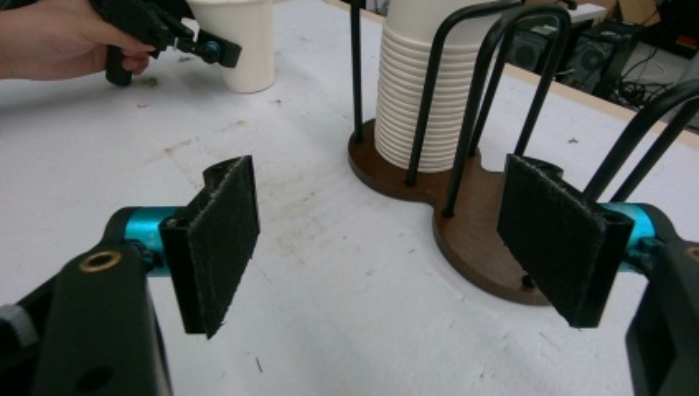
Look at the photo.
| front-most of pixel (x=440, y=370), pixel (x=673, y=220) | pixel (x=440, y=370) |
| more distant: pixel (x=225, y=287) or pixel (x=488, y=236) | pixel (x=488, y=236) |
| farthest of pixel (x=177, y=146) and pixel (x=510, y=88) | pixel (x=510, y=88) |
